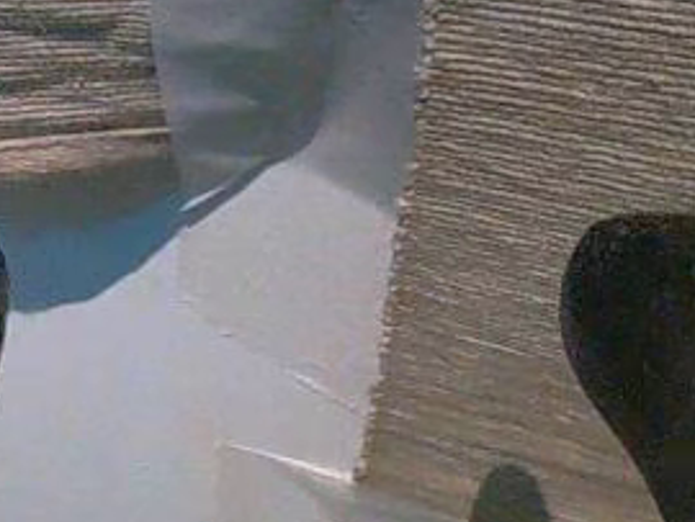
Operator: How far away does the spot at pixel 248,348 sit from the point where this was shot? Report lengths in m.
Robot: Roughly 0.206 m.
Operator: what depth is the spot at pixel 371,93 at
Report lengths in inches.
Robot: I'd estimate 5.9 in.
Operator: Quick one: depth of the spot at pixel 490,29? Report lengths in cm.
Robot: About 12.6 cm from the camera.
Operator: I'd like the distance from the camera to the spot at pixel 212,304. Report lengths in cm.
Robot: Close to 20.1 cm.
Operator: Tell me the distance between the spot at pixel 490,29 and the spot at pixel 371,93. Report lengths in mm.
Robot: About 27 mm, straight-line.
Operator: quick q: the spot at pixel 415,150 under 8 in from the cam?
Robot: yes
